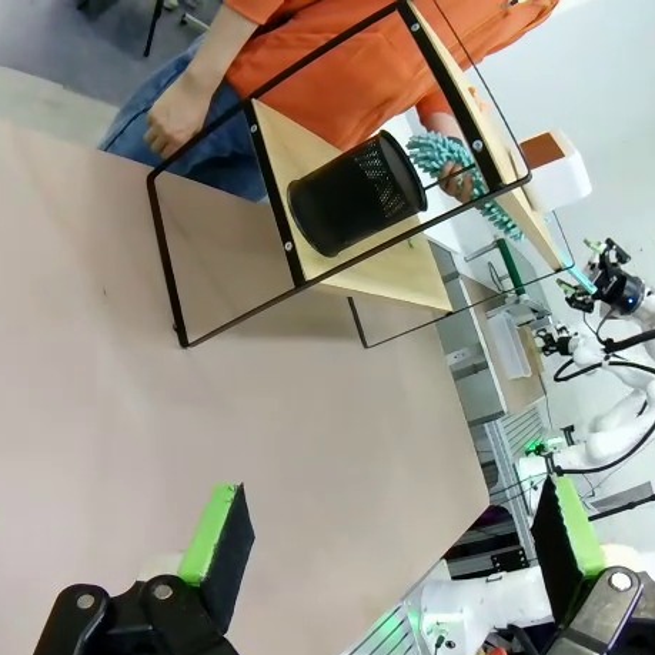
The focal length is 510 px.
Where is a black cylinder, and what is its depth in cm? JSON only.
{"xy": [368, 189], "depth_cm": 39.9}
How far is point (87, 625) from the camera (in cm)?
8.2
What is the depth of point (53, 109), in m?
1.156
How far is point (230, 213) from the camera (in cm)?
75.3
